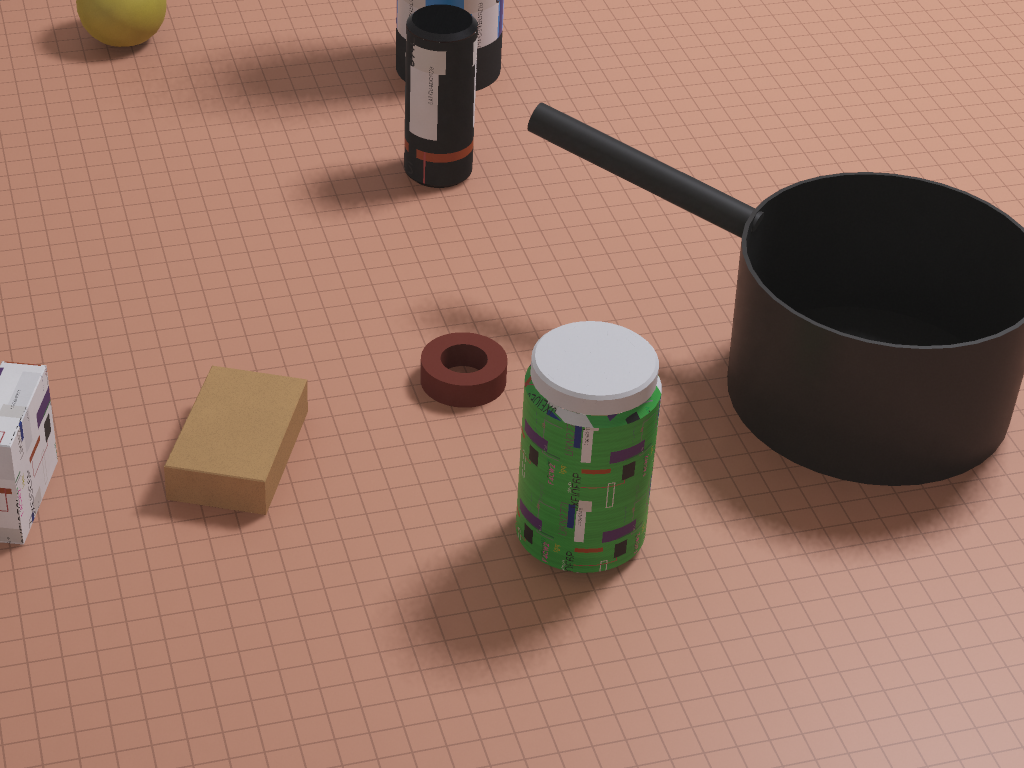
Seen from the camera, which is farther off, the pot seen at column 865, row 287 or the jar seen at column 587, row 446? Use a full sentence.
Between the pot seen at column 865, row 287 and the jar seen at column 587, row 446, the more distant from the lens is the pot.
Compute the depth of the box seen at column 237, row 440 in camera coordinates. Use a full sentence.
Seen from the camera, the box seen at column 237, row 440 lies at a depth of 1.33m.
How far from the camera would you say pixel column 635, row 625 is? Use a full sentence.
The camera's distance to pixel column 635, row 625 comes out to 1.26m.
